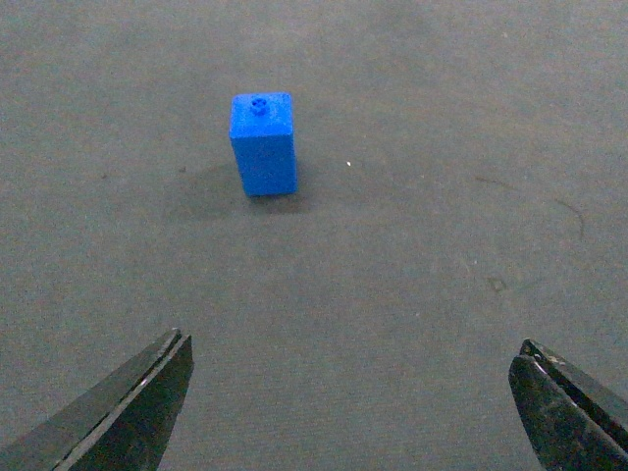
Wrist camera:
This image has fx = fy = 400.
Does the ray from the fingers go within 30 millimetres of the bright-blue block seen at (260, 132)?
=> no
